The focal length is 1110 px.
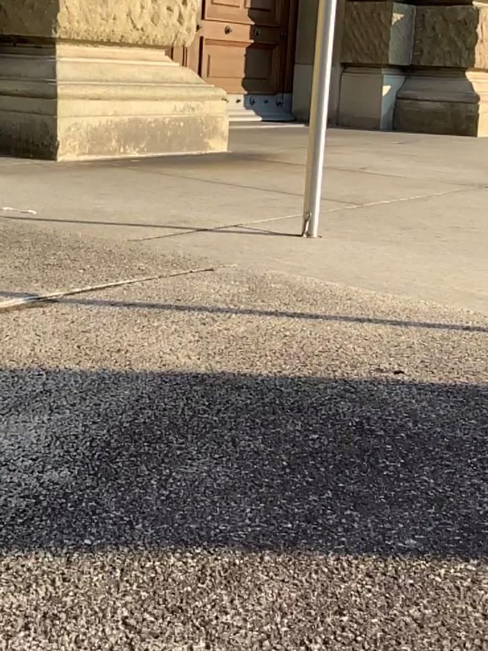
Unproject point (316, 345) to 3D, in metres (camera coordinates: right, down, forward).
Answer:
(0.11, 0.03, 1.63)

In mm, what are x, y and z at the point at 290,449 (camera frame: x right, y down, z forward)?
(49, 132, 1197)

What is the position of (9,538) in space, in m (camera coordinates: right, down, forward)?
(-0.20, 0.18, 0.96)

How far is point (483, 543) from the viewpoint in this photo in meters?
1.00

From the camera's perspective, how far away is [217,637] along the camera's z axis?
0.83m

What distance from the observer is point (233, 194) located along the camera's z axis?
3.72m

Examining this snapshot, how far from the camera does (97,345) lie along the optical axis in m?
1.53

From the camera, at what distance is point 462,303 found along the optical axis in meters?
2.10

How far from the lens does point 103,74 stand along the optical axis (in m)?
4.58

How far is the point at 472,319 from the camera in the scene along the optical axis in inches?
76.8

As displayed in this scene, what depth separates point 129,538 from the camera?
0.97 m

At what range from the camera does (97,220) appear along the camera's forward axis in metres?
2.76
